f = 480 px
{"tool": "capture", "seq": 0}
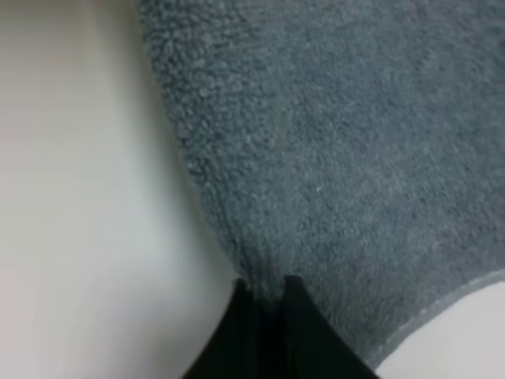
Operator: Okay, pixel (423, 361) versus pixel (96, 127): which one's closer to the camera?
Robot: pixel (96, 127)
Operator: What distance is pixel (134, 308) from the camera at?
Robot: roughly 186 mm
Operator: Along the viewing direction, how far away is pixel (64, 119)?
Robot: roughly 167 mm
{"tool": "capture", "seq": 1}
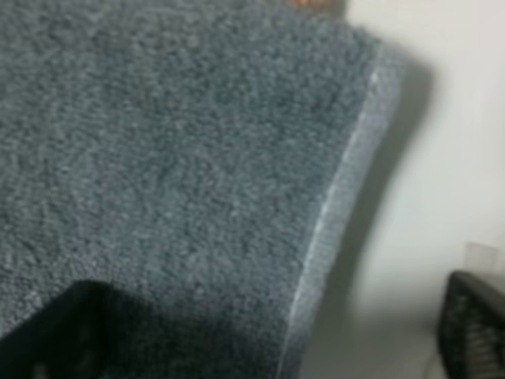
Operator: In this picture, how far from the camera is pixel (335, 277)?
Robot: roughly 111 mm
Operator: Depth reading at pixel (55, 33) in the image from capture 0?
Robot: roughly 157 mm
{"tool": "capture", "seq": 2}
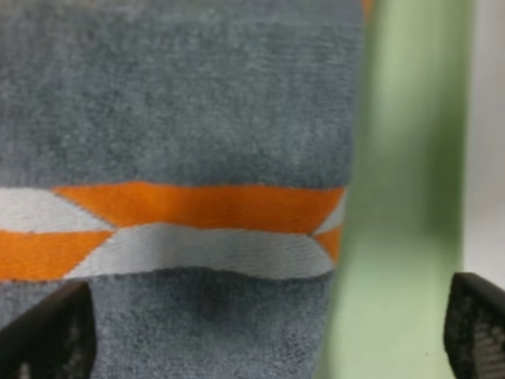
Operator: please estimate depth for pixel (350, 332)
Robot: roughly 211 mm
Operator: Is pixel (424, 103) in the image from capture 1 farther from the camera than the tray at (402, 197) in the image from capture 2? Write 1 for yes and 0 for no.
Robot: 0
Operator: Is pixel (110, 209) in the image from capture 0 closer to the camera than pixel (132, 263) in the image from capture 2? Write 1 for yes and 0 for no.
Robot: 0
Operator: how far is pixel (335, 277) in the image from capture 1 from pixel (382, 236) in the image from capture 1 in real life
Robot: roughly 15 mm
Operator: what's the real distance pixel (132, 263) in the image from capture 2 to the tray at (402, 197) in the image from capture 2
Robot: roughly 110 mm
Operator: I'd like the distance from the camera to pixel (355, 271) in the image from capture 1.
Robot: roughly 110 mm
